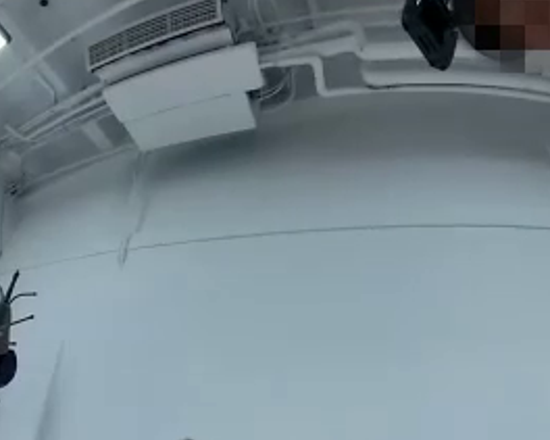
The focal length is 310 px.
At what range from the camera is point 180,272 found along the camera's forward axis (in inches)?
68.73

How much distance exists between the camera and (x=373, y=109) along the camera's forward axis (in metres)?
2.276

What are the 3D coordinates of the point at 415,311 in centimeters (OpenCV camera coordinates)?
(62.3, 36.9, 128.5)

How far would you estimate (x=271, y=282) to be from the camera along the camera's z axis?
1.552 meters

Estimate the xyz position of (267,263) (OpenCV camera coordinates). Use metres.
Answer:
(-0.037, 0.221, 1.630)

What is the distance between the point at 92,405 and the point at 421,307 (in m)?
1.764

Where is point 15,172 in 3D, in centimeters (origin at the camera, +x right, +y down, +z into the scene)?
(-255.7, -67.2, 276.4)

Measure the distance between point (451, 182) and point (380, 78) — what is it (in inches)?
26.20

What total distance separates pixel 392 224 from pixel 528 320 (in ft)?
2.574

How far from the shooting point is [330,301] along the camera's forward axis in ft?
4.633

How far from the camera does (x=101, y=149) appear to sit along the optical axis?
8.848ft

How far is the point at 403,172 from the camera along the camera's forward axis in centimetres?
183.2

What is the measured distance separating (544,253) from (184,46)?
215.2 cm

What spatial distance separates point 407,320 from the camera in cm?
126.9

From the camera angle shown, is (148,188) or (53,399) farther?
(148,188)

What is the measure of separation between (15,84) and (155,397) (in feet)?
9.066

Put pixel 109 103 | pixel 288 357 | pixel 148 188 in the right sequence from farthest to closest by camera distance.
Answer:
pixel 148 188 → pixel 109 103 → pixel 288 357

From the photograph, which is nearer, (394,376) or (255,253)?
(394,376)

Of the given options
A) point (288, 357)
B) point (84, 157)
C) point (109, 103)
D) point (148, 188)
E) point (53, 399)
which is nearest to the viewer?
point (288, 357)

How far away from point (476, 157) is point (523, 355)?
118.7 centimetres

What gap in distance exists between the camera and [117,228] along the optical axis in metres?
2.164

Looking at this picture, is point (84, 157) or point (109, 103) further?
point (84, 157)

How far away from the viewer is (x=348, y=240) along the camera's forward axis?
63.29 inches
